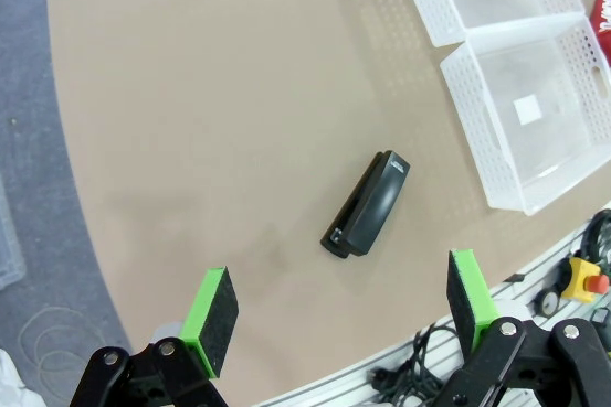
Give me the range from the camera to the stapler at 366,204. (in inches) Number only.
14.9

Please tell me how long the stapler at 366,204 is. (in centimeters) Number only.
12.0

